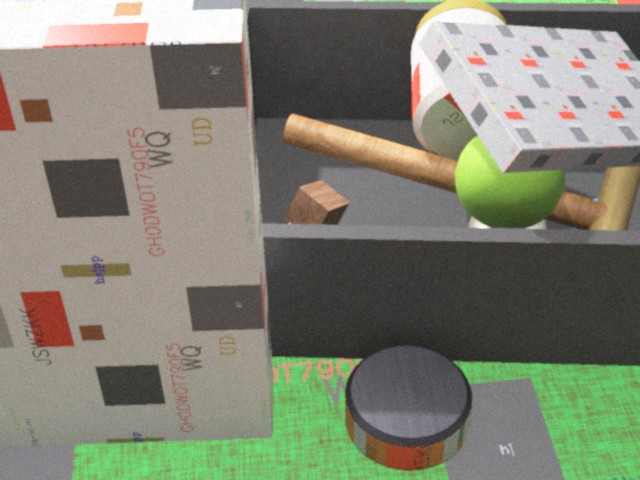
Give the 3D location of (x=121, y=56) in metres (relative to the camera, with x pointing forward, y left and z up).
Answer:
(0.492, 0.095, 0.087)

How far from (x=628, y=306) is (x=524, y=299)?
71 millimetres

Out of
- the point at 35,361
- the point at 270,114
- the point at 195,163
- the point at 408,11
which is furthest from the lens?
the point at 270,114

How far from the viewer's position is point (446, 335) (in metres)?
0.73

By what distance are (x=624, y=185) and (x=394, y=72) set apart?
0.795 feet

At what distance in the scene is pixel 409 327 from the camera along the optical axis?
2.387 feet

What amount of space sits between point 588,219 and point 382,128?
24.6 centimetres

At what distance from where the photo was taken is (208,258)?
585 mm

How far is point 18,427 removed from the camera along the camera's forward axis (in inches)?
27.05

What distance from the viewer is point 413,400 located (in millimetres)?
681

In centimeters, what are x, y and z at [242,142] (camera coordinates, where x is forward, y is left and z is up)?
(52.9, 4.0, 5.0)

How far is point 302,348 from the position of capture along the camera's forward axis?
74.8cm

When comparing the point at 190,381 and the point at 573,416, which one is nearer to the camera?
the point at 190,381

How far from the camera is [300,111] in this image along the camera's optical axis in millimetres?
957

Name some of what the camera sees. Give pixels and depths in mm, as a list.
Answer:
- block [316, 205]: 740 mm

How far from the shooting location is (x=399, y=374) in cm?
69.8
